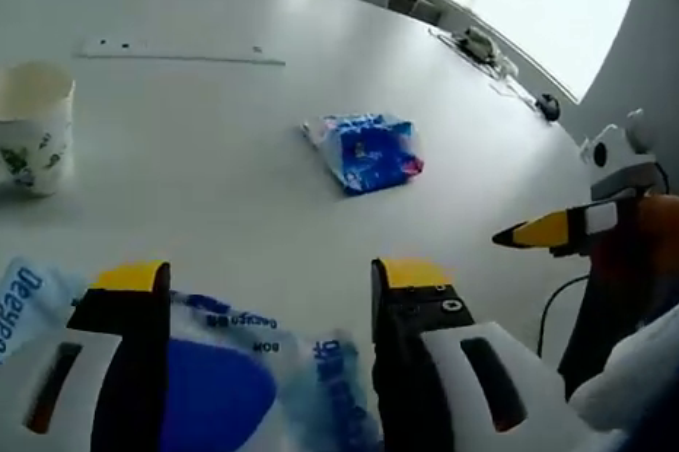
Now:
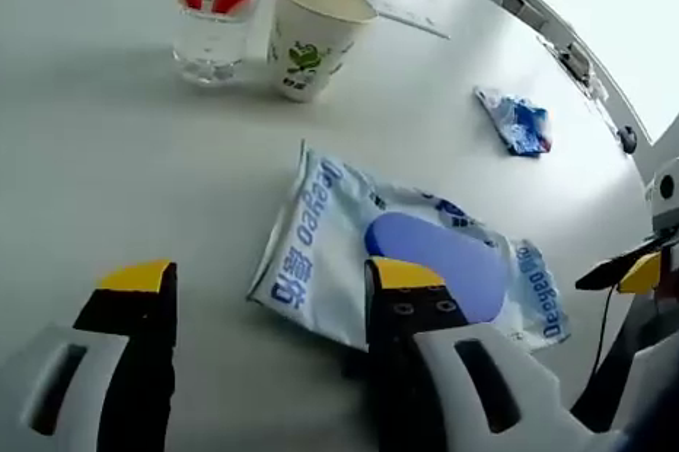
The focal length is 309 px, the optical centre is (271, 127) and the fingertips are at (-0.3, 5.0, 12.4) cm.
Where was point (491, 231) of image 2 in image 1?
[268, 328]
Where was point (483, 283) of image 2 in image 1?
[225, 409]
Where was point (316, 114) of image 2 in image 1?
[64, 203]
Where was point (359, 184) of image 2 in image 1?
[61, 292]
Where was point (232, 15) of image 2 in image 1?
out of view
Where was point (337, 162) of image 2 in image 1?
[41, 268]
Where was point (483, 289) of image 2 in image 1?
[222, 418]
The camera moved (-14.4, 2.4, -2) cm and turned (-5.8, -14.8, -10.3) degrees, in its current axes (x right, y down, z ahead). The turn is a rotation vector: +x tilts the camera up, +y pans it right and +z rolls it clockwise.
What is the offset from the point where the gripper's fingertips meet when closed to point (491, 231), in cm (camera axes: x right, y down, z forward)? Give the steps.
Match in image 1: (268, 328)
Lens distortion: too large to triangulate
Estimated depth ≈ 17.8 cm
Right of the camera ≈ 16.5 cm
Down from the camera ≈ 7.8 cm
From the fingertips = (right, down, depth) - fingertips = (16.5, 7.8, 17.8) - (-0.3, 5.0, 12.4) = (16.8, 2.8, 5.4) cm
Would the fingertips close on that exact spot? no
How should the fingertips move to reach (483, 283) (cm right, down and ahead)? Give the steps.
Match in image 1: (225, 409)
Lens distortion: too large to triangulate
Estimated depth ≈ 13.6 cm
Right of the camera ≈ 12.8 cm
Down from the camera ≈ 9.4 cm
From the fingertips = (right, down, depth) - fingertips = (12.8, 9.4, 13.6) - (-0.3, 5.0, 12.4) = (13.1, 4.4, 1.2) cm
Would the fingertips close on that exact spot? no
